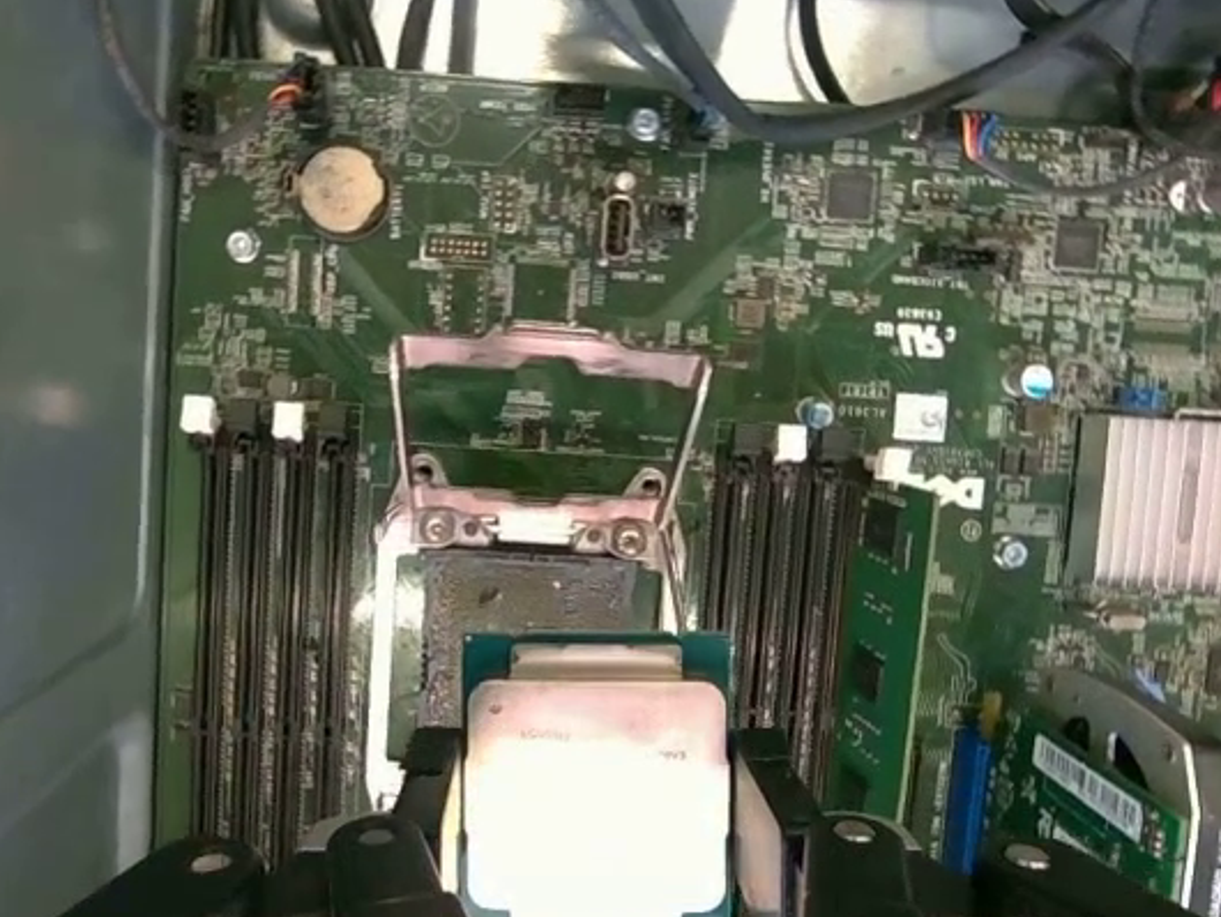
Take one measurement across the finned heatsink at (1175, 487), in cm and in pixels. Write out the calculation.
True span ≈ 4.2 cm
Opposite edges: (1165, 589), (1182, 420)
Span in pixels = sqrt((1182 - 1165)^2 + (589 - 420)^2) = 170 px
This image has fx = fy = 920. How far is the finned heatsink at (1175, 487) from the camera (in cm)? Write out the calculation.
Depth = focal length * true span / span in pixels = 920 * 4.2 / 170 = 22.7 cm
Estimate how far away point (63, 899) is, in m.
0.194
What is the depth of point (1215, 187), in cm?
22.4
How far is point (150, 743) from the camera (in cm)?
22.7
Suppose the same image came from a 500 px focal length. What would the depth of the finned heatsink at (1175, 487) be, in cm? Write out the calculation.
Depth = focal length * true span / span in pixels = 500 * 4.2 / 170 = 12.4 cm
